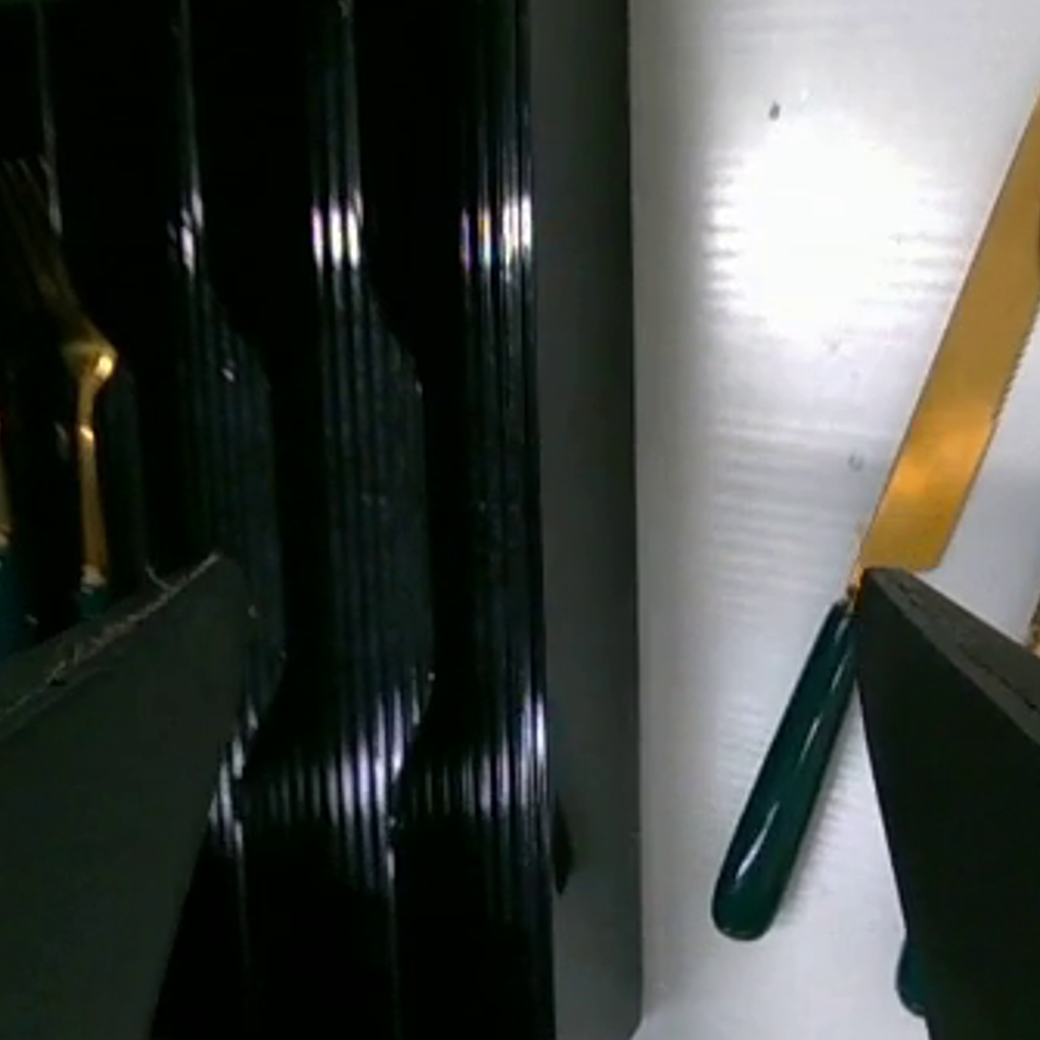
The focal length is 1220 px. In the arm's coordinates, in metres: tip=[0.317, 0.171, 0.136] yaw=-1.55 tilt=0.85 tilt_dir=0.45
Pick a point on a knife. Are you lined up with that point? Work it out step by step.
Knife: at (994, 305)
Where the gripper would land if lowered vertically: (810, 465)
Gap right in the picture ≈ 0.037 m
Gap up in the picture ≈ 0.034 m
Picture right, in the arm's axes = (cos(yaw), sin(yaw)) = (cos(-1.55), sin(-1.55)) = (0.021, -1.000)
Picture up, in the arm's axes = (-sin(yaw), cos(yaw)) = (1.000, 0.021)
Move = gap right × picture right + gap up × picture up = 0.037 × (0.021, -1.000) + 0.034 × (1.000, 0.021) = (0.035, -0.036) m
Target = tip + move = (0.317, 0.171) + (0.035, -0.036) = (0.352, 0.135) m
Length of the move = √(0.035² + (-0.036)²) = 0.050 m
Lined up (within 0.02 m)? 0.050 ≥ 0.02, so no
